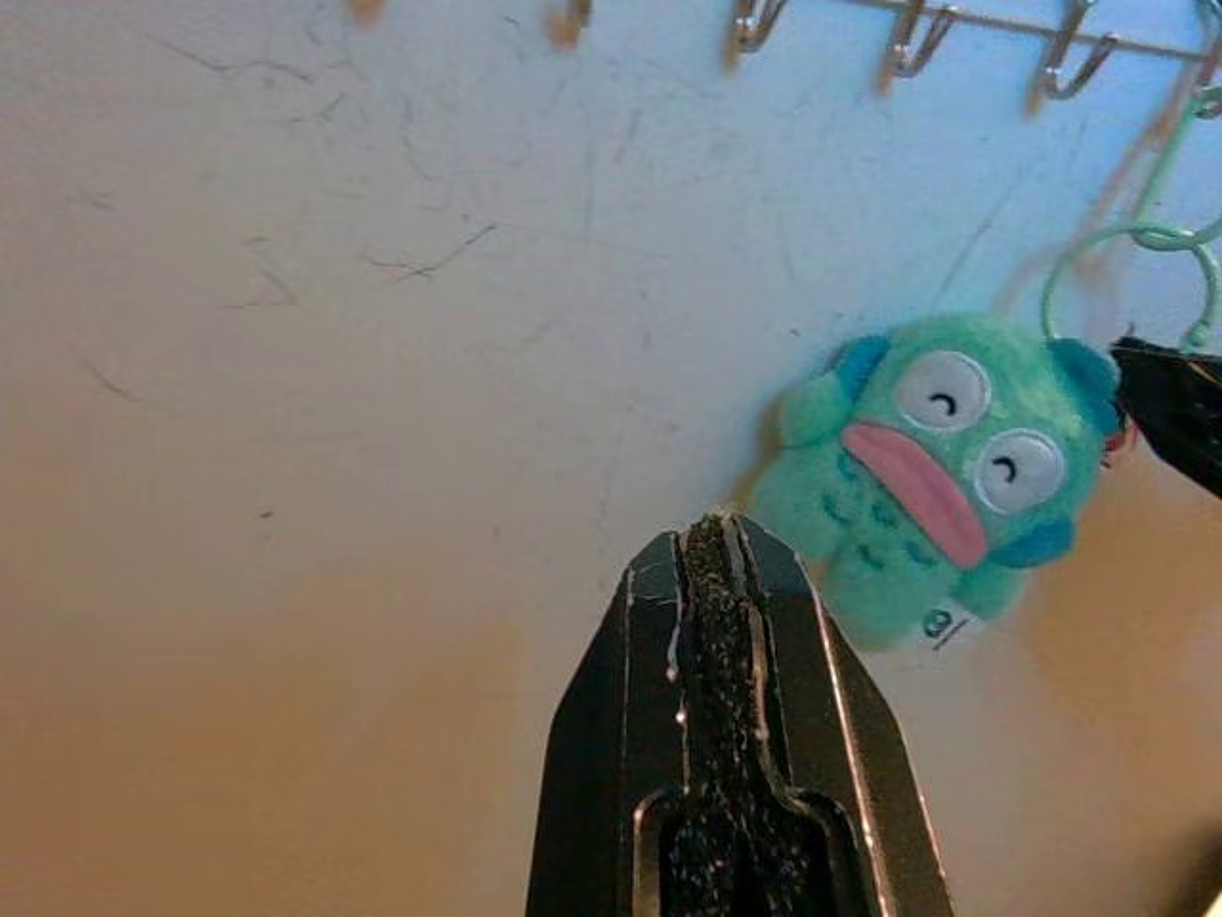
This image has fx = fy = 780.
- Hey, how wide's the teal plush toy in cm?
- 8.7cm.
